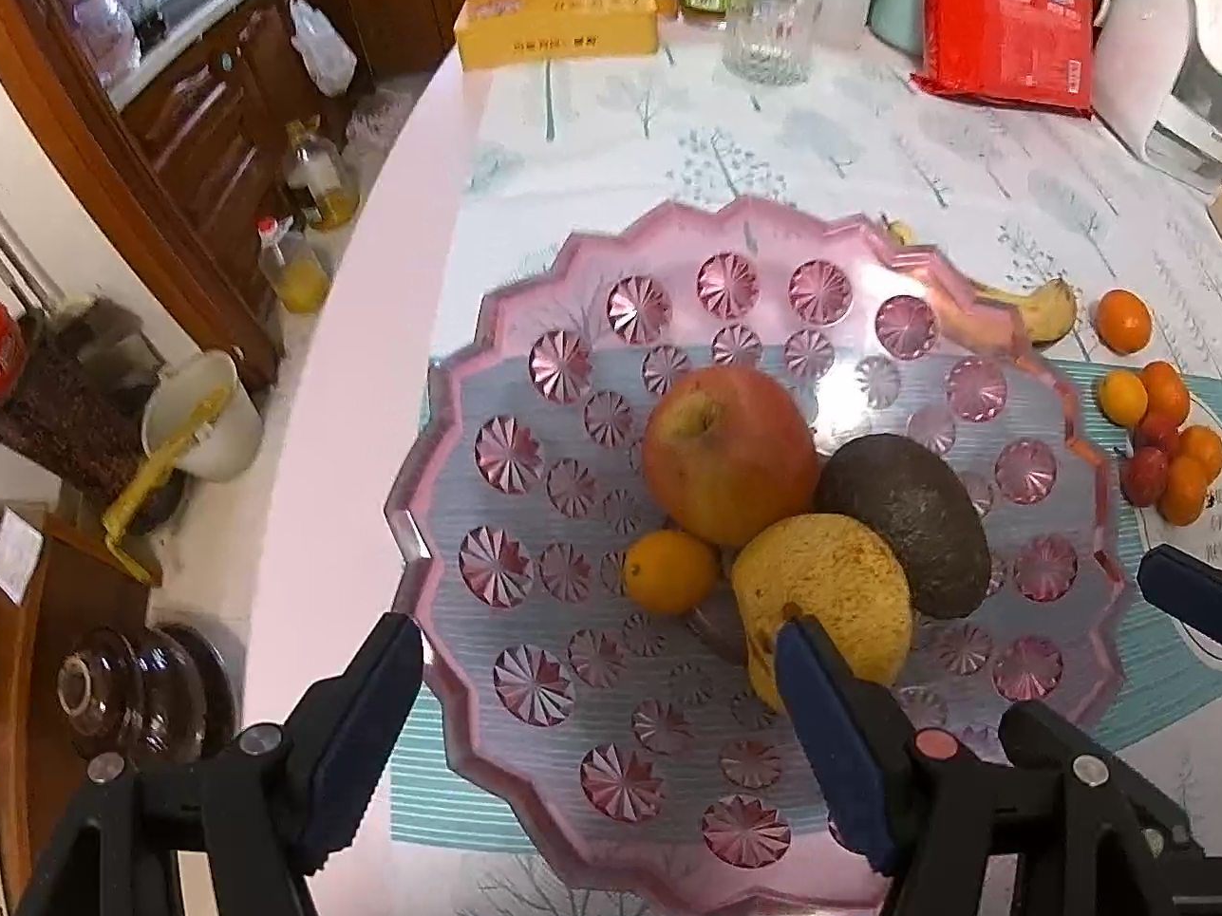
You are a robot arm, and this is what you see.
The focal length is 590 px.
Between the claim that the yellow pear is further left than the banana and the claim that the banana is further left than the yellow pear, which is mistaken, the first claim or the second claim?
the second claim
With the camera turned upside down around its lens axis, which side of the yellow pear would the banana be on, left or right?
left
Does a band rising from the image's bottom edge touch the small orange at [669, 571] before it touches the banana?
yes
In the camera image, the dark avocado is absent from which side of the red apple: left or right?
left
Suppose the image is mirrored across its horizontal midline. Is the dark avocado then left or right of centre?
right
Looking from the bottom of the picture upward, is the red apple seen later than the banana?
no
